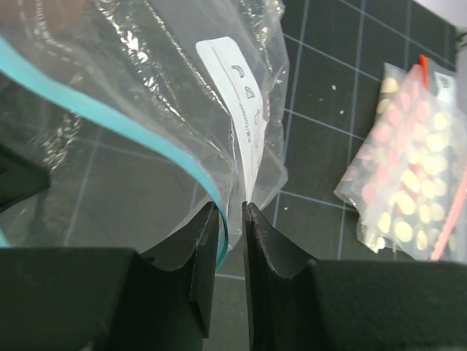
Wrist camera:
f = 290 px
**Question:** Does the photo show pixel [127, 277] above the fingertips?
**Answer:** no

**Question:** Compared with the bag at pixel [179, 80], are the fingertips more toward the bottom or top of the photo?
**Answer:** bottom

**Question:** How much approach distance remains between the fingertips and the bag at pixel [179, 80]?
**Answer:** 0.112 m

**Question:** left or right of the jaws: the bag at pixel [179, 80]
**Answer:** left

